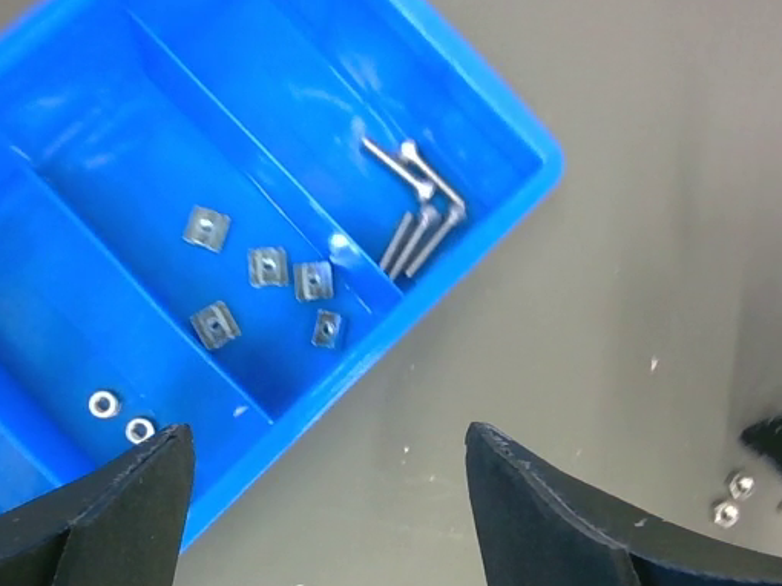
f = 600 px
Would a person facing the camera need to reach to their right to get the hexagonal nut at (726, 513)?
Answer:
No.
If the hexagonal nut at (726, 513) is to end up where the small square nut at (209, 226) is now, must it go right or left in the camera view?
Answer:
Left.
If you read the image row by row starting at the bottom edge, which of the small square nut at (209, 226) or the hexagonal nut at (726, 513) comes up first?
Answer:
The hexagonal nut.
